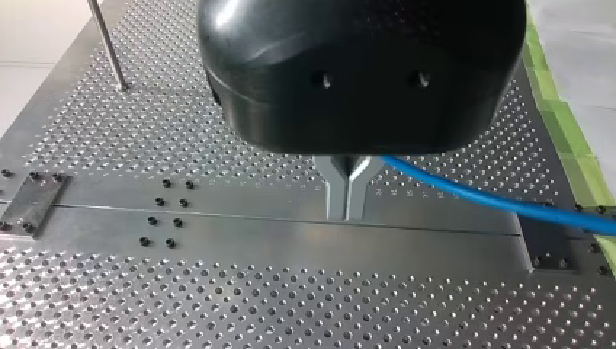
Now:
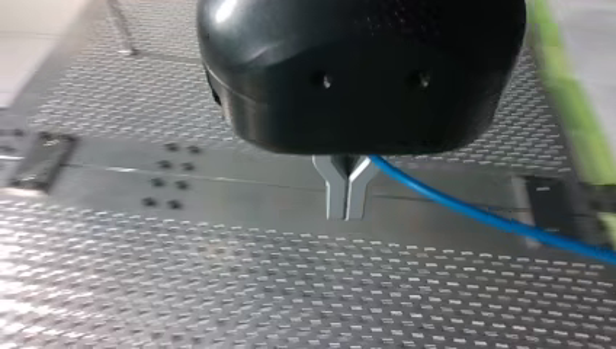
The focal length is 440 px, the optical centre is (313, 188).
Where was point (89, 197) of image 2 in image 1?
[82, 239]
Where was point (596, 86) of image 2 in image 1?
[581, 108]
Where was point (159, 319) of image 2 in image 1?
out of view
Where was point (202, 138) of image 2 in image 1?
[198, 174]
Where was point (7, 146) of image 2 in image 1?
out of view
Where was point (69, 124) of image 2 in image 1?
[59, 163]
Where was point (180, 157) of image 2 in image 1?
[176, 194]
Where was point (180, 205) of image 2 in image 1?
[178, 244]
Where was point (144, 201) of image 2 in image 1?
[140, 241]
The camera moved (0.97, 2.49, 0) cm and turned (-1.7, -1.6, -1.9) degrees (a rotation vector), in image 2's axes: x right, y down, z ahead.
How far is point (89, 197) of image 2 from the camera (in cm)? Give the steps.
Match in image 1: (82, 239)
Lens distortion: small
With the camera's turn undone = (82, 239) rotated by (1.7, 1.6, 1.9) degrees = (97, 218)
Shift in y = 218 − 197 = 21 px
Pixels from centre = 218 − 188 = 30 px
Depth = (focal length × move down − pixels from centre × move ahead) ÷ shift = (440 × 2.49 − 30 × 0) ÷ 21 = (1095.6 − 0) ÷ 21 = 1095.6 ÷ 21 = 52.2 cm
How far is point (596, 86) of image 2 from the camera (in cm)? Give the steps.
Match in image 1: (581, 108)
Lens distortion: small
With the camera's turn undone = (581, 108) rotated by (1.7, 1.6, 1.9) degrees = (603, 102)
Shift in y = 102 − 86 = 16 px
Pixels from centre = 102 − 188 = -86 px
Depth = (focal length × move down − pixels from centre × move ahead) ÷ shift = (440 × 2.49 − (-86) × 0) ÷ 16 = (1095.6 − 0) ÷ 16 = 1095.6 ÷ 16 = 68.5 cm
